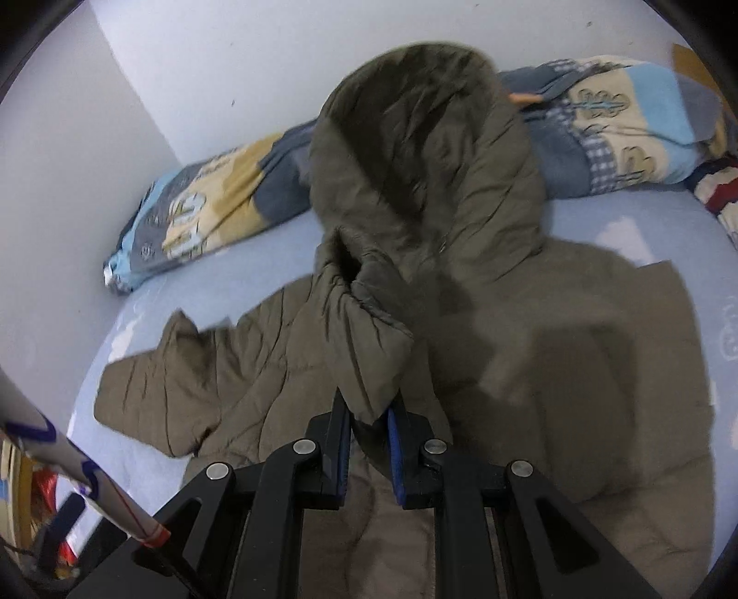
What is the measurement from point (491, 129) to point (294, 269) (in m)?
0.304

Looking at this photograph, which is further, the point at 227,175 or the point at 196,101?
the point at 196,101

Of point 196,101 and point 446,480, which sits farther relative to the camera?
point 196,101

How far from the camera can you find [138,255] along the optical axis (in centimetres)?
51.2

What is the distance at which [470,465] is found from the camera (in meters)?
0.065

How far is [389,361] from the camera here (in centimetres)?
10.2

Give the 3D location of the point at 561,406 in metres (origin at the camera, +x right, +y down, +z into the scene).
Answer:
(0.139, 0.063, 0.154)

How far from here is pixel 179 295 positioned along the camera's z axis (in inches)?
18.48

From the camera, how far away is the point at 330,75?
57.2 cm

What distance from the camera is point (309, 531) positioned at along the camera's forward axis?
0.510 ft

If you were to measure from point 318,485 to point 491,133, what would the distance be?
30.7cm

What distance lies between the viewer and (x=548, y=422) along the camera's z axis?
0.493ft

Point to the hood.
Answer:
[429,138]

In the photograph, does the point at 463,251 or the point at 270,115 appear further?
the point at 270,115

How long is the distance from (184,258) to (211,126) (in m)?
0.584

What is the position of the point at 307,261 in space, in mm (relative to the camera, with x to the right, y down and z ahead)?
(-76, -75, 381)

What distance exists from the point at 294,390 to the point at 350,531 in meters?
0.131

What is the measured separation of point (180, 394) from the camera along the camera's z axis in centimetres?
25.2
